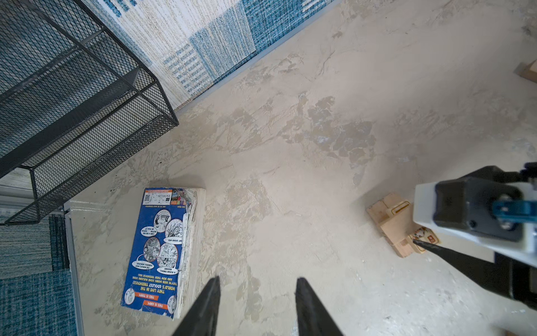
The blue book at (162,253) within 6 in of the fingers' ends? Write 1 for yes and 0 for no. 0
